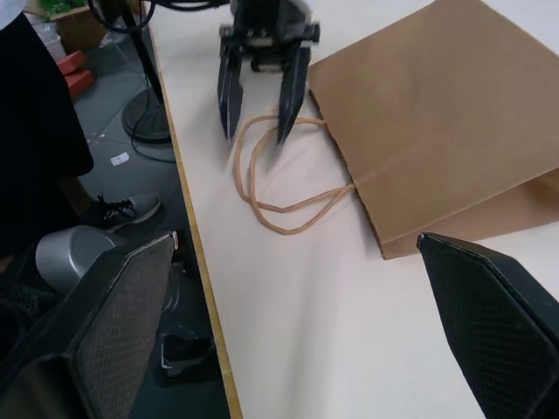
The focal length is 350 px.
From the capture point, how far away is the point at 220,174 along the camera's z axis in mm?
297

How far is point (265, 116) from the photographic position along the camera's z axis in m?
0.330

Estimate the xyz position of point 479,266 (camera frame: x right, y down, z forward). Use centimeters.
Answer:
(4.3, 1.2, 7.3)

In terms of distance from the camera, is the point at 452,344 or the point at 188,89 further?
the point at 188,89

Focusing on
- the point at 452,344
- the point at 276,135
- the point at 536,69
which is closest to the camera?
the point at 452,344

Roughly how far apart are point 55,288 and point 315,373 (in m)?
0.307

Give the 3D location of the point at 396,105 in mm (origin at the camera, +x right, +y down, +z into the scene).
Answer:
(94, -82, 272)

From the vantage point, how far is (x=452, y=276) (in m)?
0.084

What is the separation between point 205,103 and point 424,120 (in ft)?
0.692

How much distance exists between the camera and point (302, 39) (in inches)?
11.14

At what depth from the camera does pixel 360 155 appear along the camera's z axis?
27.4 cm

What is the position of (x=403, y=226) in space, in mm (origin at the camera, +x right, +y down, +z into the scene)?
(83, 12, 226)

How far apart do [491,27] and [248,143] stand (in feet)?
0.681

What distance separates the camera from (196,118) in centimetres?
33.9

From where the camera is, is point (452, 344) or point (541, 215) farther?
point (541, 215)

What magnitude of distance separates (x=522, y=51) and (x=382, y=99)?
0.315ft

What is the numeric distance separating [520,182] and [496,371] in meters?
0.168

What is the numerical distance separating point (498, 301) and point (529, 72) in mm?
225

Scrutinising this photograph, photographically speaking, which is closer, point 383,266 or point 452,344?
point 452,344

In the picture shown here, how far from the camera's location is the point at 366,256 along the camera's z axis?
242 mm

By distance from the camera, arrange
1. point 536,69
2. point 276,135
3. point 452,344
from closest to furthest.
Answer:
1. point 452,344
2. point 536,69
3. point 276,135

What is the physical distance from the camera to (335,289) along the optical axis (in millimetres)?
231

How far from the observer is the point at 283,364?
20.7 cm
